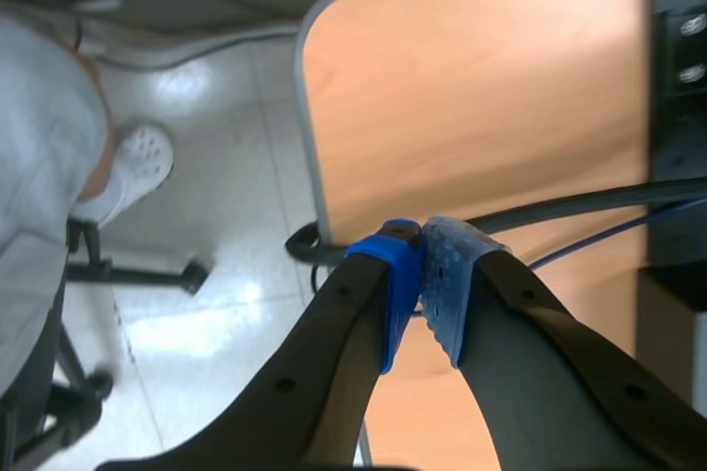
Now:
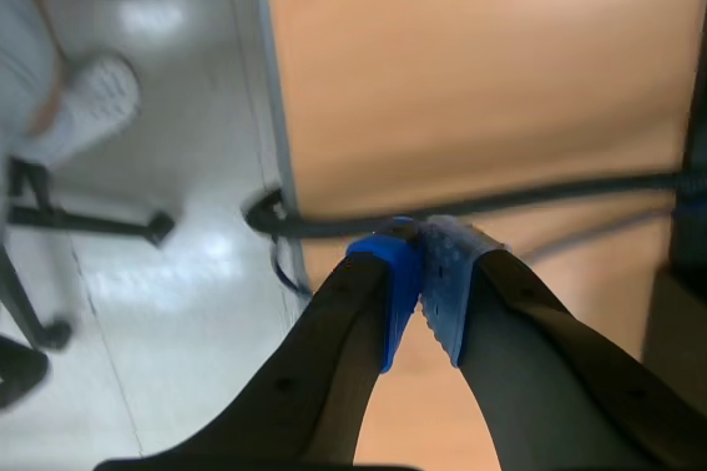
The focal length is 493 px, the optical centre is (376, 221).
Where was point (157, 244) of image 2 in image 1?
[191, 292]
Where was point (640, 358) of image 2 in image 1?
[633, 353]
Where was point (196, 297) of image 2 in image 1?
[228, 341]
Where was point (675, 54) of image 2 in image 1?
[627, 95]
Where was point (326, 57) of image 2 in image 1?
[349, 117]
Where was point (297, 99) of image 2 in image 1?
[328, 150]
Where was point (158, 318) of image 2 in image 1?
[194, 363]
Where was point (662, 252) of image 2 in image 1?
[641, 255]
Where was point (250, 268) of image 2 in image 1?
[277, 309]
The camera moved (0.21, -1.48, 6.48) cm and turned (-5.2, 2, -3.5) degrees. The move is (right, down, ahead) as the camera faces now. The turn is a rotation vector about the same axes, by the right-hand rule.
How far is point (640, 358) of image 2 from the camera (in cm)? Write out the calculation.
Match in image 1: (633, 353)
Lens distortion: small
With the camera's turn undone = (633, 353) rotated by (5.2, -2, 3.5) degrees = (600, 319)
Disparity in x = 600 - 640 = -40 px
Pixels from centre = 600 - 376 = 224 px
Depth = (focal length * move right - pixels from centre * move ahead) / disparity = (493 * 0.21 - 224 * 6.48) / (-40) = (103.53 - 1451.52) / (-40) = -1347.99 / (-40) = 33.7 cm
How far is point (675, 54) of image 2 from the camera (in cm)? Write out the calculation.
Match in image 1: (627, 95)
Lens distortion: small
With the camera's turn undone = (627, 95) rotated by (5.2, -2, 3.5) degrees = (621, 64)
Disparity in x = 621 - 675 = -54 px
Pixels from centre = 621 - 376 = 245 px
Depth = (focal length * move right - pixels from centre * move ahead) / disparity = (493 * 0.21 - 245 * 6.48) / (-54) = (103.53 - 1587.6) / (-54) = -1484.07 / (-54) = 27.5 cm
